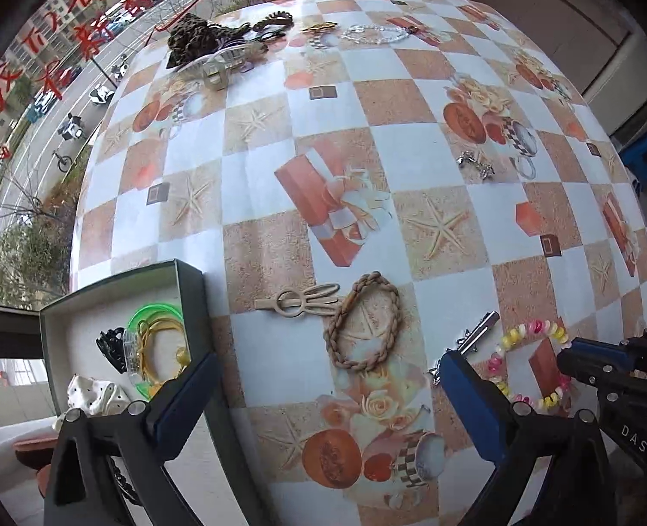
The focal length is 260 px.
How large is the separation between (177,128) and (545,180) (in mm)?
374

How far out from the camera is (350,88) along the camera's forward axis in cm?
21.5

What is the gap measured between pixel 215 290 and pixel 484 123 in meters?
0.284

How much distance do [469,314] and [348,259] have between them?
0.311 ft

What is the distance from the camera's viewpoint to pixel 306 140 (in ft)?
0.667

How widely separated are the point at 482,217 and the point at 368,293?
0.358 feet

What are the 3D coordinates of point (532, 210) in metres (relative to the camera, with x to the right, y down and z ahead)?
(0.182, -0.049, 0.176)

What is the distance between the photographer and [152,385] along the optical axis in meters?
0.151

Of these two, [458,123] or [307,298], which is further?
[458,123]

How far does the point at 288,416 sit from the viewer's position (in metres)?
0.158

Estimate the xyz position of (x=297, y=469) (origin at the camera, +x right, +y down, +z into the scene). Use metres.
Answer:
(-0.020, 0.147, 0.148)

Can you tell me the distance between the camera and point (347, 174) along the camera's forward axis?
7.61 inches

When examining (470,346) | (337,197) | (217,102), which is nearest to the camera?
(470,346)

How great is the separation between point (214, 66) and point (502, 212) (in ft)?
1.047

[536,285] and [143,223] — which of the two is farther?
[143,223]

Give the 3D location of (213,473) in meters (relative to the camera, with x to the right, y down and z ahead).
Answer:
(-0.088, 0.161, 0.144)

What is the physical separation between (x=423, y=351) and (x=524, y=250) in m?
0.119

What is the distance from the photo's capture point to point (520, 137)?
19.2cm

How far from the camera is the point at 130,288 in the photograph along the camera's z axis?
172 millimetres

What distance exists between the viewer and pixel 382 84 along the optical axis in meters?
0.215

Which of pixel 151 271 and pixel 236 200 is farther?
pixel 236 200

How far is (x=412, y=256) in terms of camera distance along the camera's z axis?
17.6 centimetres

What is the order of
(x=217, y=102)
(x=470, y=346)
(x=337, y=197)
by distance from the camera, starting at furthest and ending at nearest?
(x=217, y=102), (x=337, y=197), (x=470, y=346)
